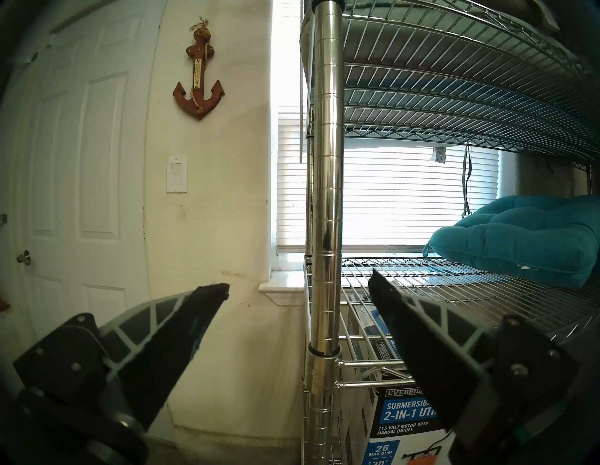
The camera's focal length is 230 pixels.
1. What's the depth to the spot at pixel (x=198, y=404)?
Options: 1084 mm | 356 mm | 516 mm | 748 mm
748 mm
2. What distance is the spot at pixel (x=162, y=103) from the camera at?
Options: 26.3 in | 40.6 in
26.3 in
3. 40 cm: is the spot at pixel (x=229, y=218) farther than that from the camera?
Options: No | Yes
Yes
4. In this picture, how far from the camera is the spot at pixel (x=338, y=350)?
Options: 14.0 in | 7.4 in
7.4 in
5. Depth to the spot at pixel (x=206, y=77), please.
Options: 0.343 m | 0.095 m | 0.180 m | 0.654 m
0.654 m
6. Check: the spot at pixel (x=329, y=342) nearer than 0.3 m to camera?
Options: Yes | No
Yes
